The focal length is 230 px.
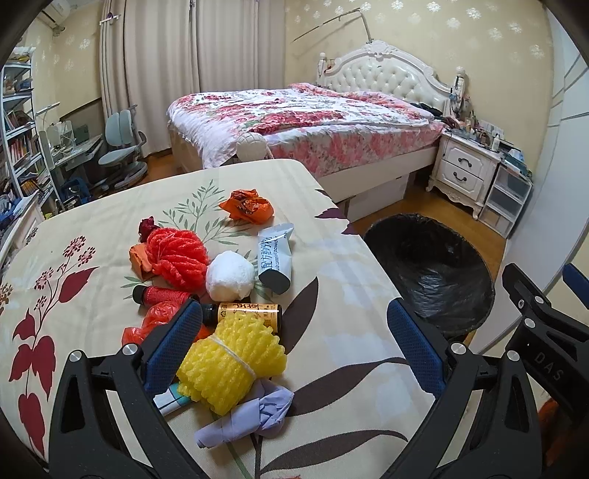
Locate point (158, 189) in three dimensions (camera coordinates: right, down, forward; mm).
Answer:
(-262, -94, 372)

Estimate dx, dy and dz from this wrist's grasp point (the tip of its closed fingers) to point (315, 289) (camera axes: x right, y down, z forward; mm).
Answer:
(19, 15, 83)

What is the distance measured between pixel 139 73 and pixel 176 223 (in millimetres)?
2764

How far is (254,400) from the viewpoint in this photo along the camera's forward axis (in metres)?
0.117

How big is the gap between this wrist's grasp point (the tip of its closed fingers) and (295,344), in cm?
6.4

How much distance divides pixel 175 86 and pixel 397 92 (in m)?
2.481

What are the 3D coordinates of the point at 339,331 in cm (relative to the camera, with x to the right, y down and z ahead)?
(3.8, 8.0, 18.0)

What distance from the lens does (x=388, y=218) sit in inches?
16.31

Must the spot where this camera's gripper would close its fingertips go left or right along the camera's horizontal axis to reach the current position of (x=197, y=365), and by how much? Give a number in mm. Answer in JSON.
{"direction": "left", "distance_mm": 56}

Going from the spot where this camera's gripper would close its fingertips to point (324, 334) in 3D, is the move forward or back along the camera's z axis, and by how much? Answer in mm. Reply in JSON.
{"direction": "forward", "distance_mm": 47}

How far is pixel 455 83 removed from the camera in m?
1.269

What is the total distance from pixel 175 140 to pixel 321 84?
201.0 centimetres

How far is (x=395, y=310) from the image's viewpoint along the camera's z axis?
0.100m

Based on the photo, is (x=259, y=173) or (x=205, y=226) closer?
(x=205, y=226)

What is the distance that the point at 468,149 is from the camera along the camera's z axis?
1.242 meters

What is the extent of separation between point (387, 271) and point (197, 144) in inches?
30.91

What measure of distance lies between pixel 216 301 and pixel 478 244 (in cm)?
167.5

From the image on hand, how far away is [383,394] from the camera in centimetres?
13.6

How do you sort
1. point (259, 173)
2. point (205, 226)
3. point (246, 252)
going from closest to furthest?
point (246, 252) → point (205, 226) → point (259, 173)

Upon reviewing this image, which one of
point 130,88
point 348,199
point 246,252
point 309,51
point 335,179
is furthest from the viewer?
point 309,51

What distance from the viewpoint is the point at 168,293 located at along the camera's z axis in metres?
0.172

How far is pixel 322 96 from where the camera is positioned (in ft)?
5.471

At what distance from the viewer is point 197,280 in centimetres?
18.5

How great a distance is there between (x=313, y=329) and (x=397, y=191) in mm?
1512

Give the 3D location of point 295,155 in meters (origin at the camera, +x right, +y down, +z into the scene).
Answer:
(0.001, -0.286, 0.753)

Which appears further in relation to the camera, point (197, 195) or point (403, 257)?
point (403, 257)

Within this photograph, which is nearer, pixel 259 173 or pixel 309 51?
pixel 259 173
